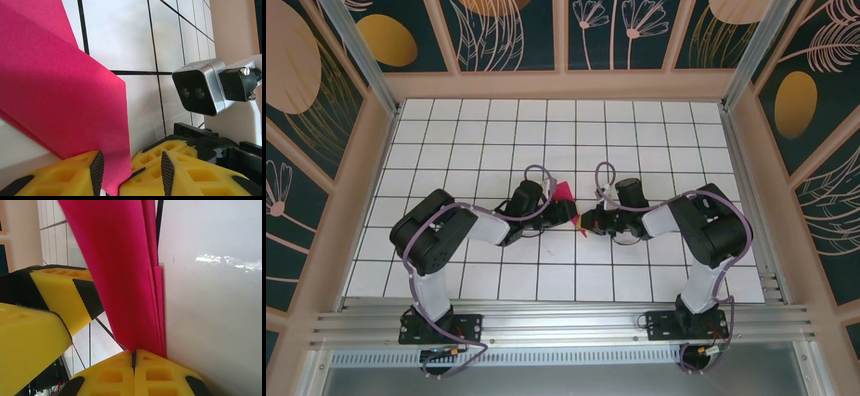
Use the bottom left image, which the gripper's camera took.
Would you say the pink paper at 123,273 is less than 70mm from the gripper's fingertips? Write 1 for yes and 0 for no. 1
